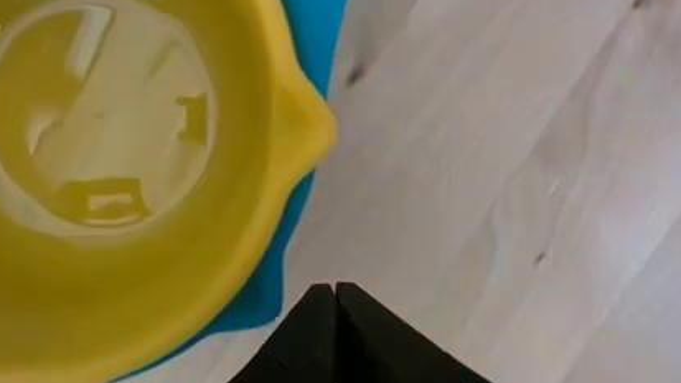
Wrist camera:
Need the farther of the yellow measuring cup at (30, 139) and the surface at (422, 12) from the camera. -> The surface at (422, 12).
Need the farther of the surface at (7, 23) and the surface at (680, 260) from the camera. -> The surface at (680, 260).
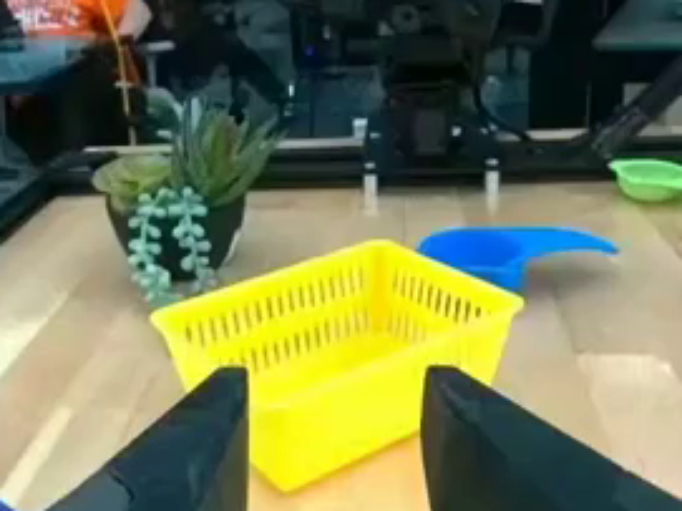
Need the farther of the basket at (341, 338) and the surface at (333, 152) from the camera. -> The surface at (333, 152).
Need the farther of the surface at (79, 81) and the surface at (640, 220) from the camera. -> The surface at (79, 81).
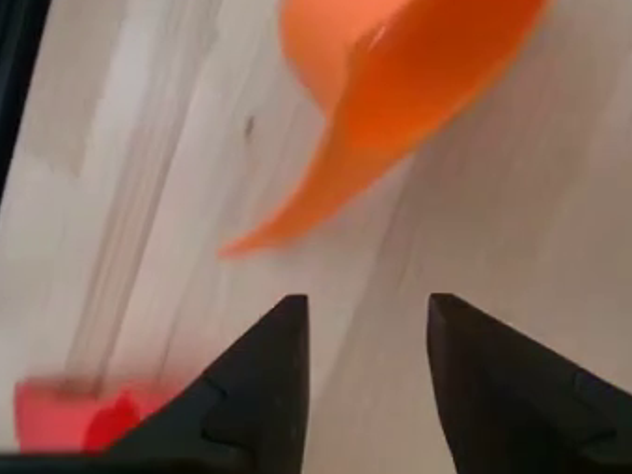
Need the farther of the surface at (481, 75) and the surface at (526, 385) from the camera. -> The surface at (481, 75).
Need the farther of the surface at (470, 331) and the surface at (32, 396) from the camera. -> The surface at (32, 396).
